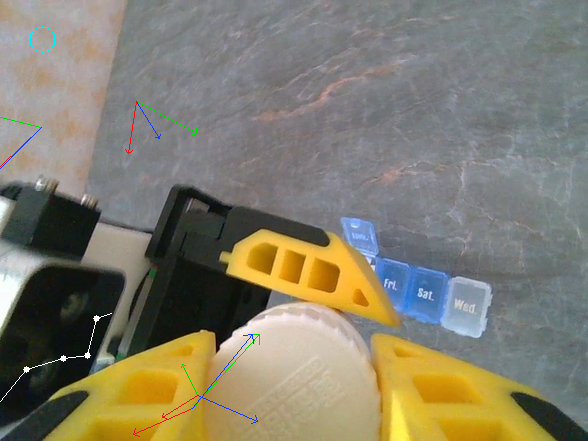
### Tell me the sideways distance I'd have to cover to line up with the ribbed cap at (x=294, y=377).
0.1 cm to the left

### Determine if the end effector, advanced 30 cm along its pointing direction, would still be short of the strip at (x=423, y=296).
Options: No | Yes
No

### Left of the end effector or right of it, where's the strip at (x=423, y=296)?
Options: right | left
right

